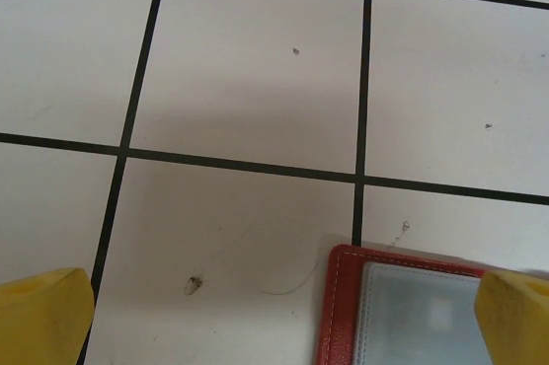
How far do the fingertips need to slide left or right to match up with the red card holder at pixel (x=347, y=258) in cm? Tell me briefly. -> My estimate is 2.6 centimetres to the right.
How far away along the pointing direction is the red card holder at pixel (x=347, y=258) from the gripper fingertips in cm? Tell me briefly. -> Roughly 5.1 centimetres.
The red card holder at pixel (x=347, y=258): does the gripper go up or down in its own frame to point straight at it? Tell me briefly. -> Go down.
